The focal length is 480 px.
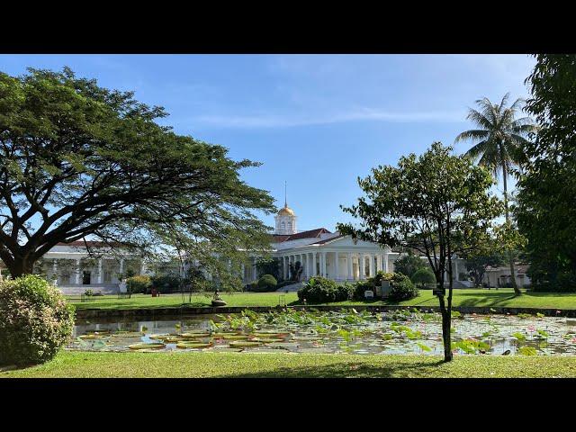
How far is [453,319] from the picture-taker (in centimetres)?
1905

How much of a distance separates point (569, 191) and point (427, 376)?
3.25m

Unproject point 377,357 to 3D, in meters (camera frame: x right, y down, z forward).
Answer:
(1.72, 2.72, 9.13)

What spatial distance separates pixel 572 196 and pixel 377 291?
69.5 feet

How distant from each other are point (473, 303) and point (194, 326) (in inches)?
593

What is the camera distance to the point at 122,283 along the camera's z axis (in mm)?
55594

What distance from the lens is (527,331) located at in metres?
14.3

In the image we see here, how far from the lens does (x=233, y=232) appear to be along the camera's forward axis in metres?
19.7

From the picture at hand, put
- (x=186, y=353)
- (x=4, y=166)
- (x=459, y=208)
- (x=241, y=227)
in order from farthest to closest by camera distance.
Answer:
1. (x=241, y=227)
2. (x=4, y=166)
3. (x=186, y=353)
4. (x=459, y=208)

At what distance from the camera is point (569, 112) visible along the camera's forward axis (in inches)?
255

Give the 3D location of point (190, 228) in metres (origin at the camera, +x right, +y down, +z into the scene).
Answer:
(-4.04, 0.50, 19.70)

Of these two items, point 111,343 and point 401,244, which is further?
point 111,343

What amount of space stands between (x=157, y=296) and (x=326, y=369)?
3542cm

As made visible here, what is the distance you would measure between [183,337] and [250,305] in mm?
13430

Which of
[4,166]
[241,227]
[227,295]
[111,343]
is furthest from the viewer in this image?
[227,295]

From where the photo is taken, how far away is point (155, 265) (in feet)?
76.6

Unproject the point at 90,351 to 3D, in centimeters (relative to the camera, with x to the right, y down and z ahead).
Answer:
(-446, 306, 1076)

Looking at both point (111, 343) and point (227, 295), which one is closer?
point (111, 343)

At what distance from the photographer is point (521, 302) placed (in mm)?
23484

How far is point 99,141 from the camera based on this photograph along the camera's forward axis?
17188 millimetres

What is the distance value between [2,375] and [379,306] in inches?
755

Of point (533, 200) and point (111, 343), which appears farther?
point (111, 343)

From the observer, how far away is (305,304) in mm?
26344
